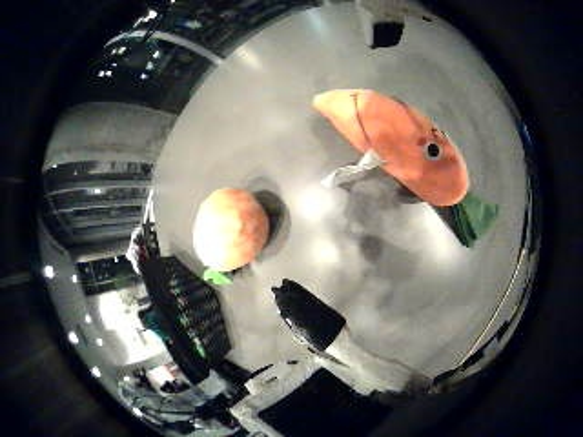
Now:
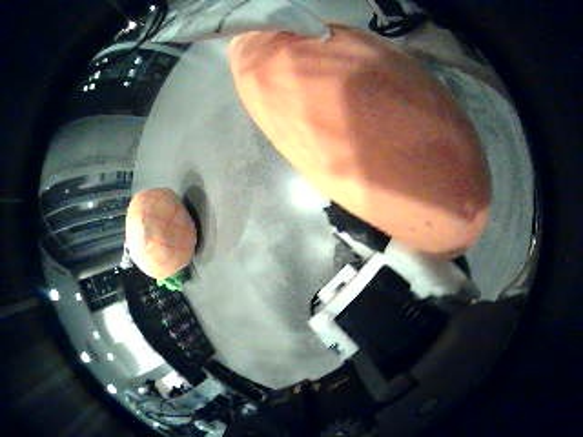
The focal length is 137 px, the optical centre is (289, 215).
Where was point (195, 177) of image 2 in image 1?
[268, 182]
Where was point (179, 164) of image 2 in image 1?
[243, 169]
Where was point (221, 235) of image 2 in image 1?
[295, 236]
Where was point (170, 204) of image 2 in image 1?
[257, 206]
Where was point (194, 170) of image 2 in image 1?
[265, 174]
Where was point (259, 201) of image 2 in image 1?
[340, 212]
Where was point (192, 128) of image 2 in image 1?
[262, 140]
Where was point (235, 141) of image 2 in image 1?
[320, 164]
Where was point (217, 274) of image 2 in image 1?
[280, 268]
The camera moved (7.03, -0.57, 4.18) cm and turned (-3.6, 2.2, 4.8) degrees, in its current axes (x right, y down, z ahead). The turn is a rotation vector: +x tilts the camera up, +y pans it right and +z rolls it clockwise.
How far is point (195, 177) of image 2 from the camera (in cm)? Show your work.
Match in image 1: (268, 182)
Lens distortion: too large to triangulate
Depth ≈ 13.7 cm
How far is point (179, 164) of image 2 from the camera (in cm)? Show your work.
Match in image 1: (243, 169)
Lens distortion: too large to triangulate
Depth ≈ 15.6 cm
